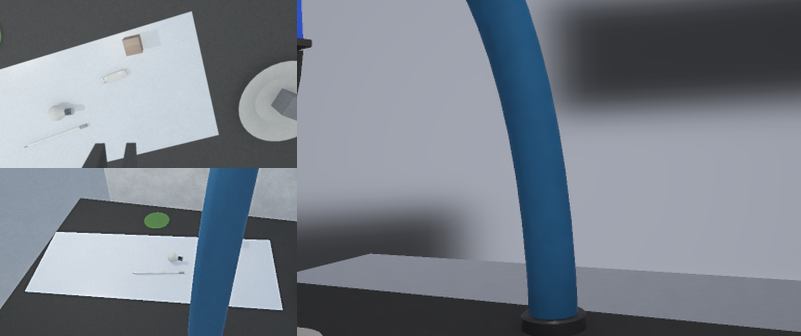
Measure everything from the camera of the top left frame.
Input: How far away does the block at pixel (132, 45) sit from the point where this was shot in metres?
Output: 0.325m.
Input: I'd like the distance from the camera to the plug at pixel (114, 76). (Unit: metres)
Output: 0.368m.
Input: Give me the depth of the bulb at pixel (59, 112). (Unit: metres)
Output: 0.380m.
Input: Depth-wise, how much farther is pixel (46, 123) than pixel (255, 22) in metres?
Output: 0.086m.
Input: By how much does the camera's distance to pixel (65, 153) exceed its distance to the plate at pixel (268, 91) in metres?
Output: 0.072m.
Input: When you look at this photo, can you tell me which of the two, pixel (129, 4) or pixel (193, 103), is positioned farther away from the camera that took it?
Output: Pixel (193, 103).
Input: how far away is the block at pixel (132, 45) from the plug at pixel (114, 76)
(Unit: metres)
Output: 0.074m.
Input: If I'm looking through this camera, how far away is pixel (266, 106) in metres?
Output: 0.388m.
